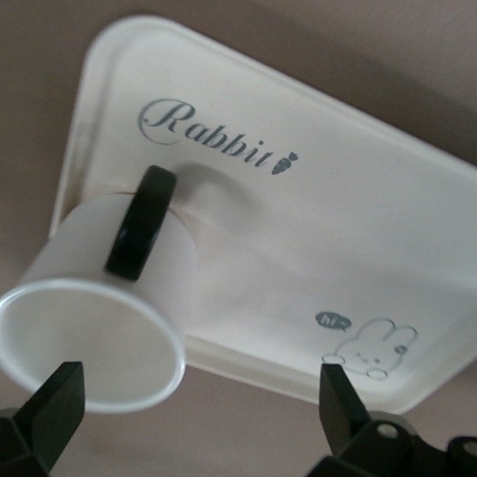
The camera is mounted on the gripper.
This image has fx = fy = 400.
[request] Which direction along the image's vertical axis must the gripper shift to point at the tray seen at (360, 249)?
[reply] Move up in the image.
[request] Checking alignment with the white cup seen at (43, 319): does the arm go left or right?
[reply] Confirmed: left.
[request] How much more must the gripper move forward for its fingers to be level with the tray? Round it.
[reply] 9 centimeters or so.
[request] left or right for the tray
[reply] Right.
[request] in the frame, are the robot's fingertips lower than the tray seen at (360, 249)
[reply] Yes.
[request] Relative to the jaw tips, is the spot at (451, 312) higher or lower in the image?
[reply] The spot at (451, 312) is higher in the image.
